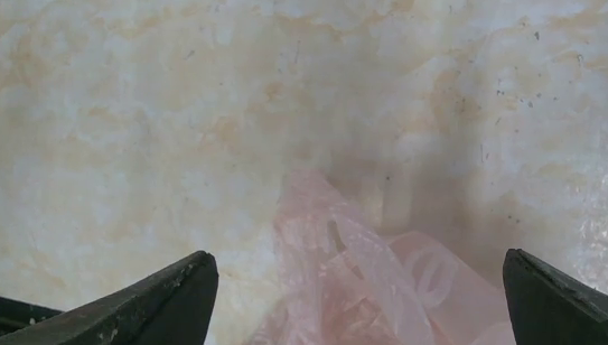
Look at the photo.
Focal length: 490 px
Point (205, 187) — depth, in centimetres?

Maybe 38.9 centimetres.

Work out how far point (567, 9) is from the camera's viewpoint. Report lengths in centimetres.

Somewhere near 28.0 centimetres.

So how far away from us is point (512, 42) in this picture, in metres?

Maybe 0.294 metres.

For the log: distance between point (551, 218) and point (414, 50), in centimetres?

14.2 centimetres

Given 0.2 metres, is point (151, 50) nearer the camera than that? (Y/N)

N

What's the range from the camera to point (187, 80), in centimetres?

Approximately 38.5 centimetres.

